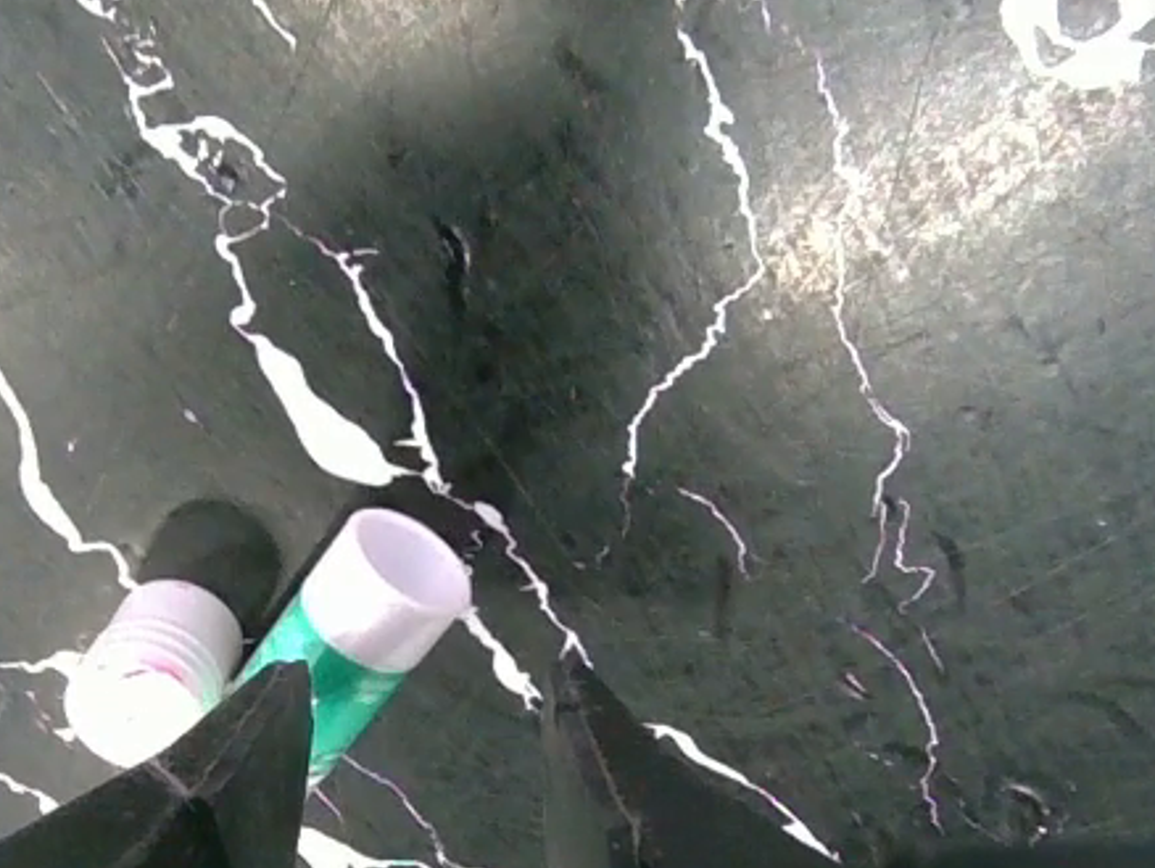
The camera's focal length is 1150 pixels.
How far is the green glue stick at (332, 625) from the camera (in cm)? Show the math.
Physical span ≈ 1.8 cm
Edges: (297, 596), (397, 681)
Span in pixels = √((397 − 297)² + (681 − 596)²) = 131 px
Distance = focal length × physical span / span in pixels = 1150 × 1.8 / 131 = 15.8 cm
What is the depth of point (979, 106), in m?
0.130
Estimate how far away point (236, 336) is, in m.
0.151
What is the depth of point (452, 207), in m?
0.140
